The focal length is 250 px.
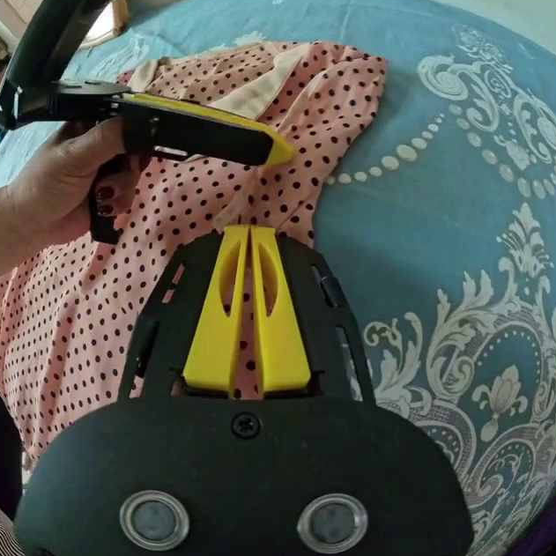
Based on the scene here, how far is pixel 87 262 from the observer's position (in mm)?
205

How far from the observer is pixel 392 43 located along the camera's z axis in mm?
205

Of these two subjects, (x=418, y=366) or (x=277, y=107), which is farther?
(x=277, y=107)

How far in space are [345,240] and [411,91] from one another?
0.616 ft

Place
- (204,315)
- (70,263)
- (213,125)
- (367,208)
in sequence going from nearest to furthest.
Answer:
1. (204,315)
2. (213,125)
3. (367,208)
4. (70,263)

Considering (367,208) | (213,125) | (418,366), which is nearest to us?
(213,125)

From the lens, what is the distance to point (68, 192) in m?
0.10

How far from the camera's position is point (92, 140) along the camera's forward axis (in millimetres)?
90

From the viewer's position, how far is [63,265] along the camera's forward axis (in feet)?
0.71

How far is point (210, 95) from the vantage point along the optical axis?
0.751ft

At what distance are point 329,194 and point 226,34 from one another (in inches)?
13.78

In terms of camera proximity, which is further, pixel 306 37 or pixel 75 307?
pixel 306 37

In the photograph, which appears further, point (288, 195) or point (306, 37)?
point (306, 37)

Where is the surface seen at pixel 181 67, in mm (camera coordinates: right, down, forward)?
(-128, -288, 241)

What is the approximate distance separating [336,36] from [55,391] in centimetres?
55.0

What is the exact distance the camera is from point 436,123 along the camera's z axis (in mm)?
179

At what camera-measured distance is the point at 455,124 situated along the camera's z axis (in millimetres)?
175

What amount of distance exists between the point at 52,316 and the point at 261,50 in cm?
42.4

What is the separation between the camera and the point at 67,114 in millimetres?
82

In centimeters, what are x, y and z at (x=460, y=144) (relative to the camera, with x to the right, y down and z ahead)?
(17.4, -11.2, 17.1)

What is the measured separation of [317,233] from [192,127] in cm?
11.4

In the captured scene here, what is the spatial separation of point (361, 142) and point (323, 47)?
122 mm

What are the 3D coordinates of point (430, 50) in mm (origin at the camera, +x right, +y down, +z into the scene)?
(213, -274, 194)
